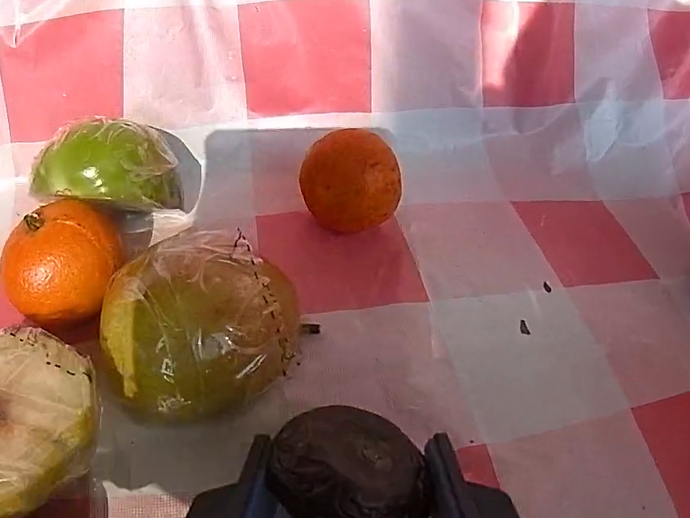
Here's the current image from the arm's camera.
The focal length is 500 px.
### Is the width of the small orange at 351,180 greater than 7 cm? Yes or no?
No.

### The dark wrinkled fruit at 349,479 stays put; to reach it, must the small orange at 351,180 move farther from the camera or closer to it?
closer

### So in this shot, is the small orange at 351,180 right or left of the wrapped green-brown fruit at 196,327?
right

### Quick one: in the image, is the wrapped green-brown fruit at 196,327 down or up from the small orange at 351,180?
down

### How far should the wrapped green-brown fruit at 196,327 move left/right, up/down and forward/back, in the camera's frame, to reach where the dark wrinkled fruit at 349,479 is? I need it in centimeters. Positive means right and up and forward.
+4.0, -3.2, -2.3

